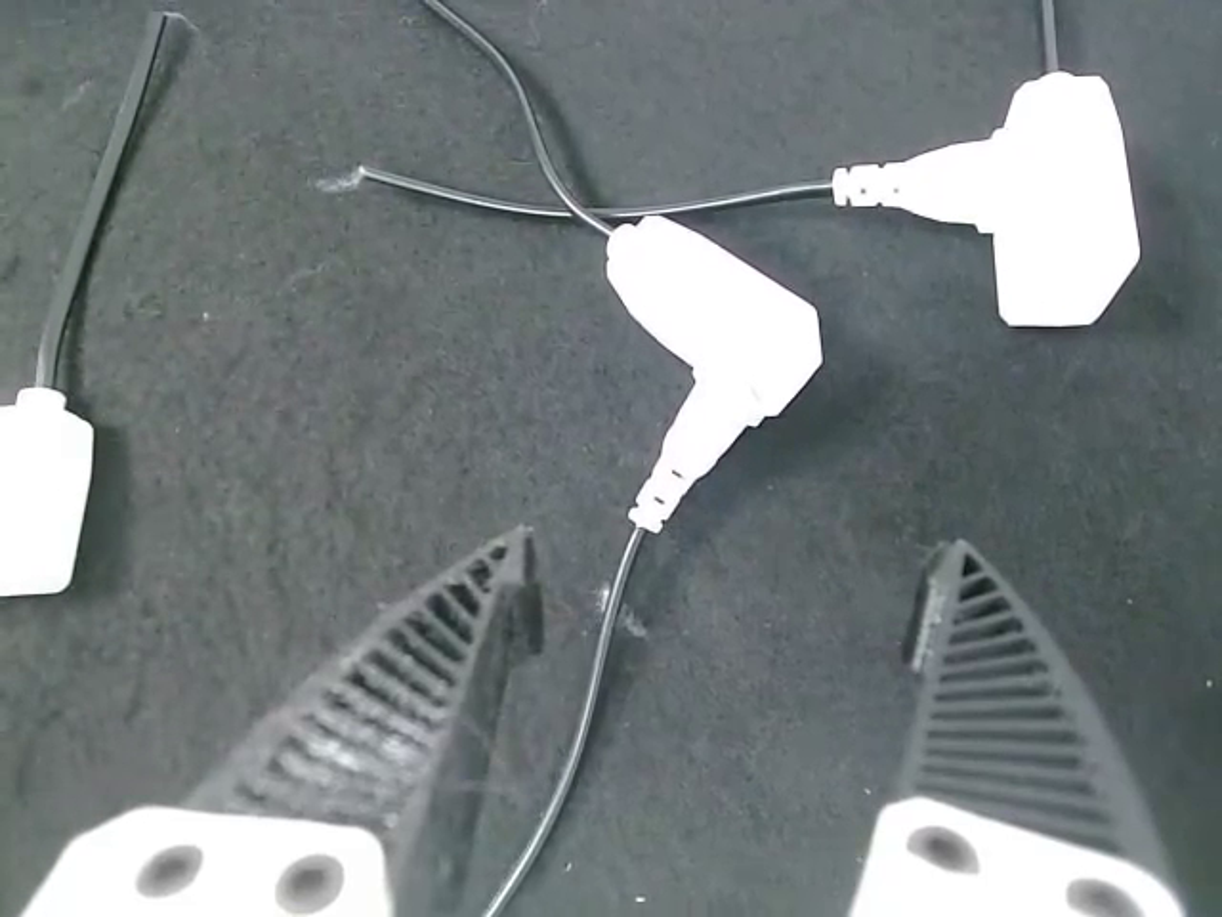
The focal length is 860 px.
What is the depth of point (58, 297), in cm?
26.6
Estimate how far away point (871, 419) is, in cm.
20.5
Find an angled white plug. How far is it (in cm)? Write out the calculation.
Location: (1041, 186)
Opposite edges: (971, 142), (1054, 325)
Size in the image = √((1054 − 971)² + (325 − 142)²) = 201 px
Real size ≈ 4.5 cm
Depth = focal length × real size ÷ size in the image = 860 × 4.5 ÷ 201 = 19.3 cm
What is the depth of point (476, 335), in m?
0.233
